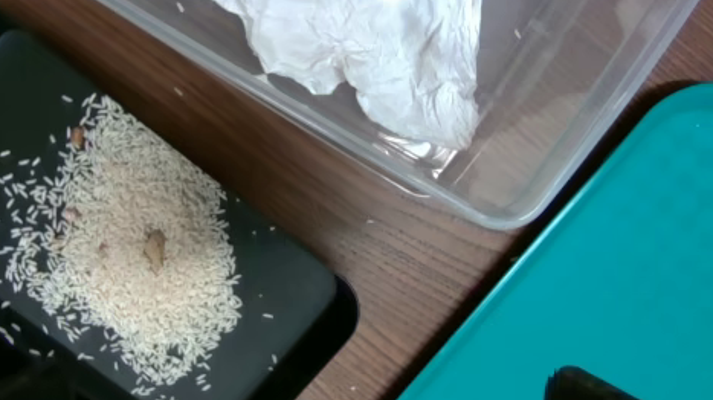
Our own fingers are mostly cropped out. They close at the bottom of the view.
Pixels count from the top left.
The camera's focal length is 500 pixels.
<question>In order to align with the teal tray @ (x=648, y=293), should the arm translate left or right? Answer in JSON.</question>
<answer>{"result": "right"}</answer>
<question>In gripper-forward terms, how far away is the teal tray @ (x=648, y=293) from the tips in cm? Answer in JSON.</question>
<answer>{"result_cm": 18.4}</answer>
